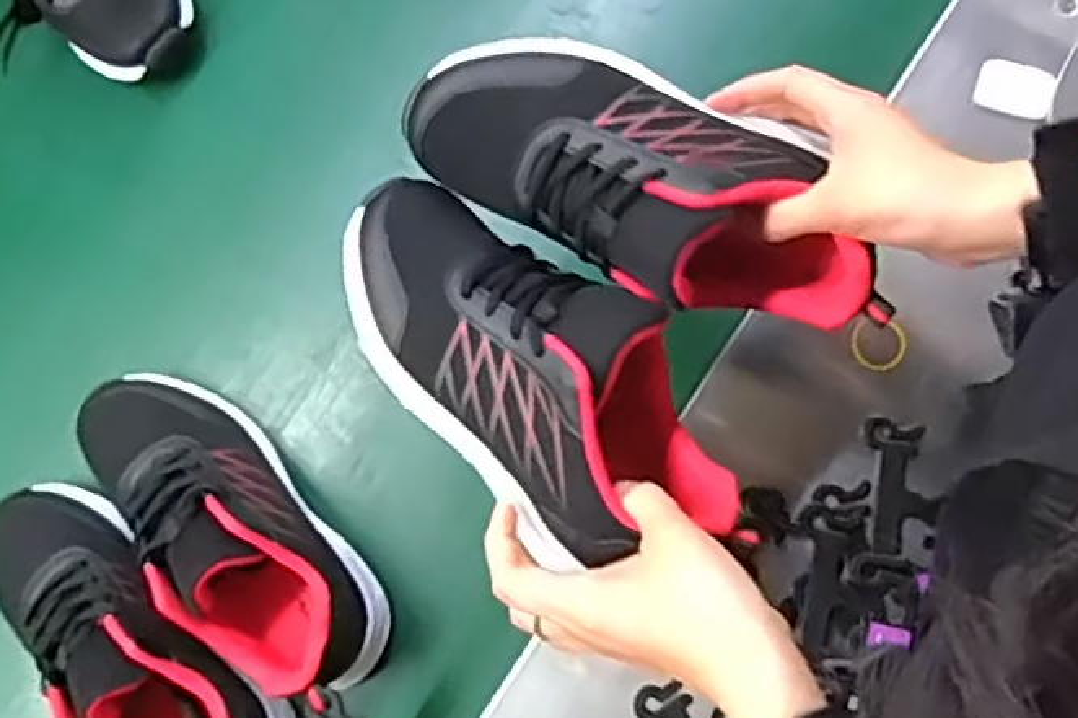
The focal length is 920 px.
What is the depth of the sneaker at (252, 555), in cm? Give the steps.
Edge pixels: (104, 383), (346, 690)
Actual span across the view ≈ 25.5 cm
Apparent span = √((346 − 104)² + (690 − 383)²) = 391 px
Depth = focal length × actual span ÷ apparent span = 920 × 25.5 ÷ 391 = 60.0 cm
